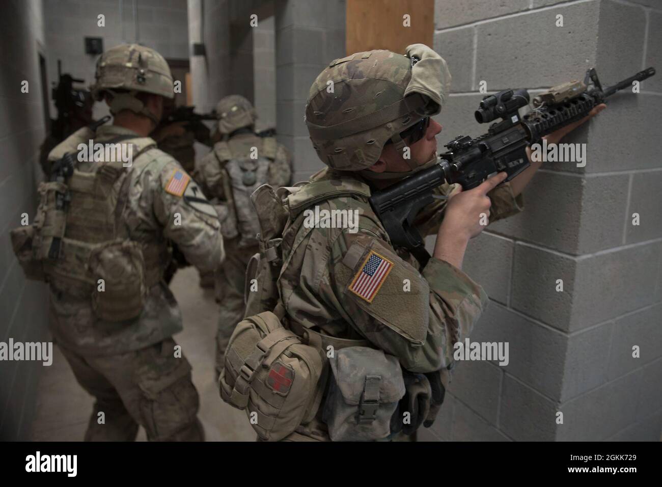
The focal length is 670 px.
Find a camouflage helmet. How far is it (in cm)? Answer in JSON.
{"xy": [373, 103], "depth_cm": 123.6}
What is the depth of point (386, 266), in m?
1.209
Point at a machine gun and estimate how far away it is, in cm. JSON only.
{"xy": [489, 149], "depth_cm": 138.4}
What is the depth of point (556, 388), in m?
1.577
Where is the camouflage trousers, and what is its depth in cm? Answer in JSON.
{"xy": [139, 394], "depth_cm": 194.7}
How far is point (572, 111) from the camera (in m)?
1.391
